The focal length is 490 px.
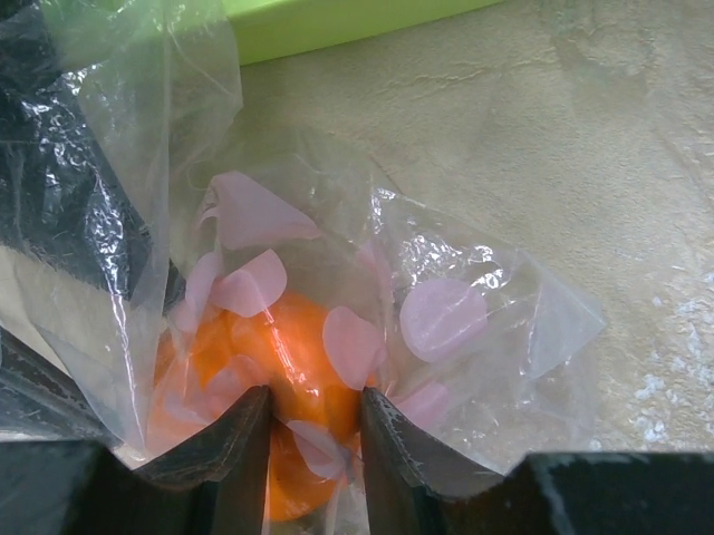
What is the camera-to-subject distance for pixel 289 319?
140mm

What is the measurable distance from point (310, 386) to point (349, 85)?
0.120m

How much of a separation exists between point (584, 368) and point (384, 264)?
0.077 metres

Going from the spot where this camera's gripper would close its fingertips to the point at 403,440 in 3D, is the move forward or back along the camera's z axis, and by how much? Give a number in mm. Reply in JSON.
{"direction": "back", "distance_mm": 50}

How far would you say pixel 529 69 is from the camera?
17.1 cm

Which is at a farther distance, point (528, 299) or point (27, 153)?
point (528, 299)

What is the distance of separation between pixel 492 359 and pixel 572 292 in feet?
0.116

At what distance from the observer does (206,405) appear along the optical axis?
0.144 metres

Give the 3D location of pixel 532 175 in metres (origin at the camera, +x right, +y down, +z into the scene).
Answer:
(0.061, -0.032, 0.172)

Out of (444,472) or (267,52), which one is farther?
(267,52)

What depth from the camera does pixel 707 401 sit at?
160mm

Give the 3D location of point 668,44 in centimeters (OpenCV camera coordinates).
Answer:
(9.8, -7.1, 15.9)

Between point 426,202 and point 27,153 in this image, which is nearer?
point 27,153

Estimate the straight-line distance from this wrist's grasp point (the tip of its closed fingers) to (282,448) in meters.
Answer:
0.019

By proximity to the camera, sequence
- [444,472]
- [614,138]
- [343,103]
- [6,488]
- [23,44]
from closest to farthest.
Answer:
[6,488] → [444,472] → [23,44] → [614,138] → [343,103]

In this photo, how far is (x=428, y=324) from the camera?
16.9 centimetres

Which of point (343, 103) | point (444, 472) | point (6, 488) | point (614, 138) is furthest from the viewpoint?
point (343, 103)

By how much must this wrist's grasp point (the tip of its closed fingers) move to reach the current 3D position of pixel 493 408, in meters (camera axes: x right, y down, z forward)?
(0.061, 0.012, 0.029)

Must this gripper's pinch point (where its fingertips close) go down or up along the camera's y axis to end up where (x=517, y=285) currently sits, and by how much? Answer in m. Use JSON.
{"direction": "up", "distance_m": 0.031}

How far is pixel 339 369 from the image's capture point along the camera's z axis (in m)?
0.136

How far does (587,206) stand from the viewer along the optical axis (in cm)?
16.8

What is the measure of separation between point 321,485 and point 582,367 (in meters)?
0.097

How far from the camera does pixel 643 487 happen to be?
0.109 feet

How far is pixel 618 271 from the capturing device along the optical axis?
0.166 meters

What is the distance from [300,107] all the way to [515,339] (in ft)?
0.399

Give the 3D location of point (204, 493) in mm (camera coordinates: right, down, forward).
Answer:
(-20, 29, 61)
